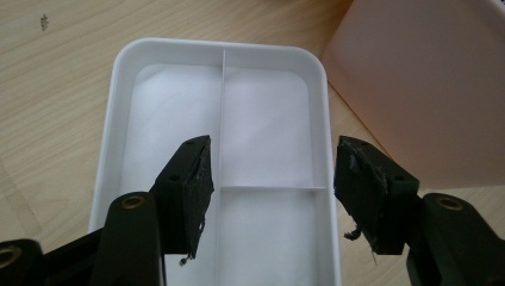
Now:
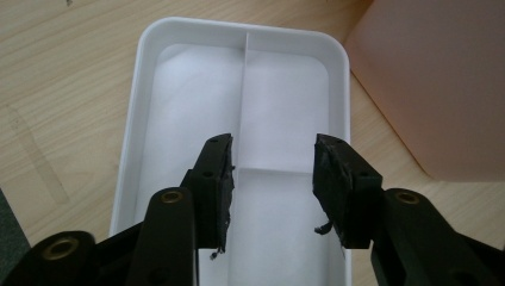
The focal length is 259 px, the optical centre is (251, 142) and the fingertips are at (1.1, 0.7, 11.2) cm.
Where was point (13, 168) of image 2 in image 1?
out of view
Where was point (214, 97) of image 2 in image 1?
[194, 115]
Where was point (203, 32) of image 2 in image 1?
[180, 52]
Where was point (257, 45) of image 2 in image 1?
[236, 63]
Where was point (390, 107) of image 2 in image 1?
[370, 117]
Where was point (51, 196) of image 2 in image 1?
[22, 226]
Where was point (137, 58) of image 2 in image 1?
[112, 80]
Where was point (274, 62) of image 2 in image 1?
[253, 78]
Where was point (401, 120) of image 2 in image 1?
[382, 130]
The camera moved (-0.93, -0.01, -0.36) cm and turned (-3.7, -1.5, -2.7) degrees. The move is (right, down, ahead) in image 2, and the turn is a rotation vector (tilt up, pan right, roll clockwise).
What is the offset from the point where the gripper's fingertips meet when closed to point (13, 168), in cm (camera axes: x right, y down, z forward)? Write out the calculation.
In image 1: out of view, so can't triangulate
Estimated depth ≈ 18.8 cm
Right of the camera ≈ -17.5 cm
Down from the camera ≈ 1.9 cm
Offset = (right, down, depth) - fingertips = (-17.5, 1.9, 18.8) - (1.1, 0.7, 11.2) = (-18.6, 1.2, 7.6) cm
Between the fingers? no
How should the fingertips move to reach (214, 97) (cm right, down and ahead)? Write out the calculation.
In image 1: (194, 115)
Lens distortion: small
With the camera's turn undone = (194, 115) rotated by (3.7, 1.5, 2.7) degrees = (202, 96)
Shift in x = 202 - 214 = -12 px
Pixels from centre = 202 - 251 = -49 px
Depth = (focal length * move right - pixels from centre * move ahead) / shift = (259 * (-0.93) - (-49) * (-0.36)) / (-12) = (-240.87 - 17.64) / (-12) = -258.51 / (-12) = 21.5 cm
Right of the camera = (x - centre x) * depth / focal length = (214 - 251) * 21.5 / 259 = -3.1 cm
Down from the camera = (y - centre y) * depth / focal length = (97 - 142) * 21.5 / 259 = -3.7 cm
Offset = (right, down, depth) - fingertips = (-3.1, -3.7, 21.5) - (1.1, 0.7, 11.2) = (-4.2, -4.4, 10.3) cm
Between the fingers? no
